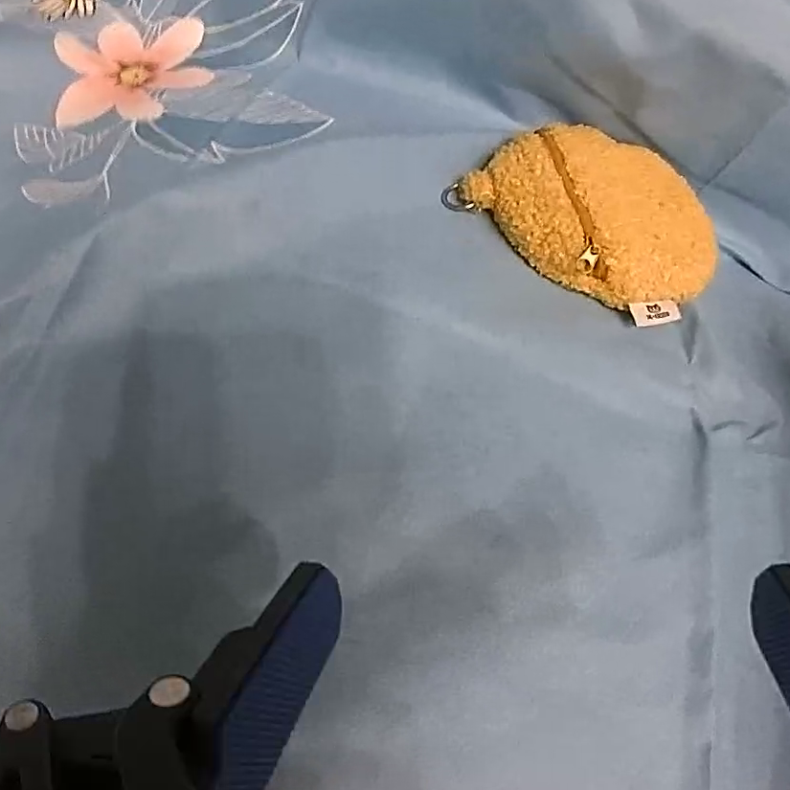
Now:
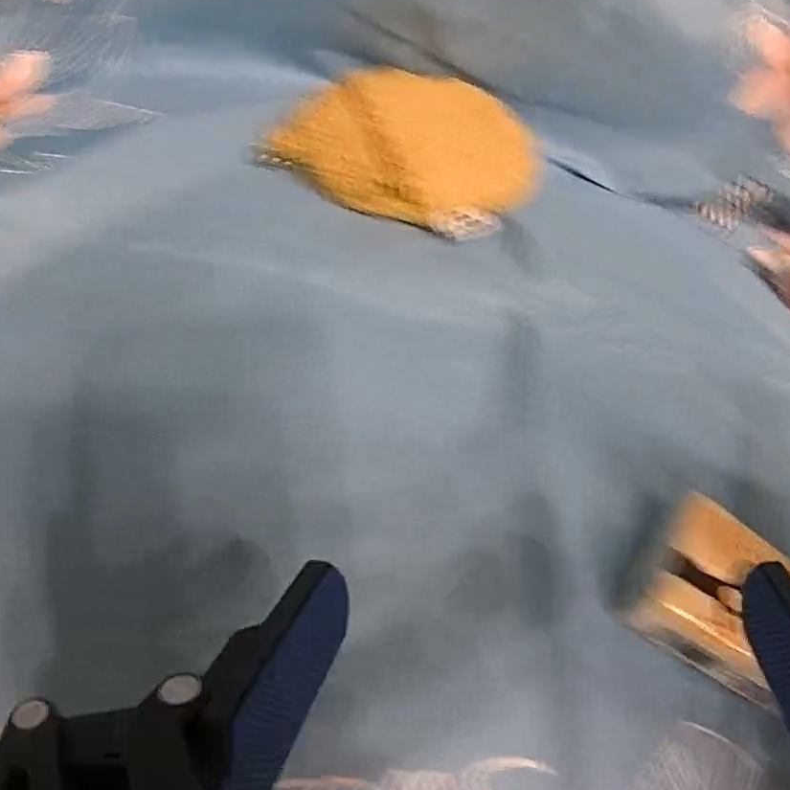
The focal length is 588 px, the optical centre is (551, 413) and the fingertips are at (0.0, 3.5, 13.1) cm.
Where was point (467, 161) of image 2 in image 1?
[654, 241]
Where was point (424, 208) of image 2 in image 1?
[611, 286]
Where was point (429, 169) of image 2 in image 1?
[618, 244]
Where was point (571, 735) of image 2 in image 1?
out of view
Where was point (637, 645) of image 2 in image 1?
[763, 739]
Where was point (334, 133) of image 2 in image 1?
[528, 189]
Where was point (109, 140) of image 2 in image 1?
[274, 137]
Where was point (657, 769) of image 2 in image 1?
out of view
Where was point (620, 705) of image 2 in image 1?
out of view
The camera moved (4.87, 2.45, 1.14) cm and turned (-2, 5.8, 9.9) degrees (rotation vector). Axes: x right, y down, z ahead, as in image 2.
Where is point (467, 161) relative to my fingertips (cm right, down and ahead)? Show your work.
Match in image 1: (654, 241)
Lens distortion: too large to triangulate
Depth by eye ≈ 25.5 cm
Right of the camera ≈ -3.9 cm
Down from the camera ≈ -11.8 cm
Offset = (right, down, depth) − fingertips = (-3.9, -11.8, 25.5) − (0.0, 3.5, 13.1) = (-3.9, -15.3, 12.4) cm
Would closing now pinch that exact spot? no
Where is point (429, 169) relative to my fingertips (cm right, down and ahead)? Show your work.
Match in image 1: (618, 244)
Lens distortion: too large to triangulate
Depth by eye ≈ 24.2 cm
Right of the camera ≈ -5.4 cm
Down from the camera ≈ -10.9 cm
Offset = (right, down, depth) − fingertips = (-5.4, -10.9, 24.2) − (0.0, 3.5, 13.1) = (-5.4, -14.4, 11.1) cm
Would closing now pinch that exact spot? no
